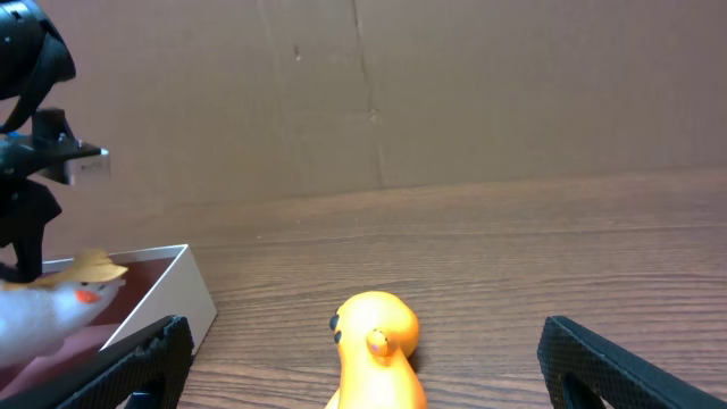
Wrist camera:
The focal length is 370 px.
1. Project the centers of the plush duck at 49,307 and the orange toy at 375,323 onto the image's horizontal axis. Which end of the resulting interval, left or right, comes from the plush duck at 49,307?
left
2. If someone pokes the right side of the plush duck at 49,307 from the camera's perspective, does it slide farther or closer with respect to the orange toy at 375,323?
farther
